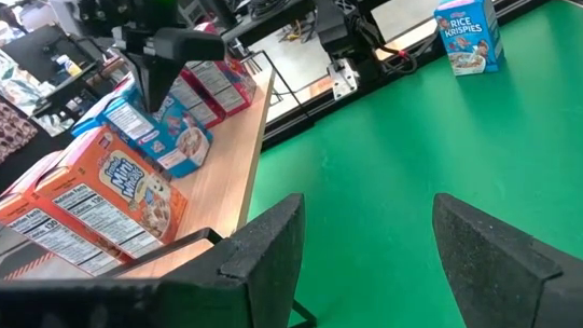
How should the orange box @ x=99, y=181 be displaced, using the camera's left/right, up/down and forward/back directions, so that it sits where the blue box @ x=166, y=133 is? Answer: 0.3 cm to the right / 4.8 cm up / 11.6 cm forward
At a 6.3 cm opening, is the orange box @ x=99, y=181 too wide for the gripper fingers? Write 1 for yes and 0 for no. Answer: 1
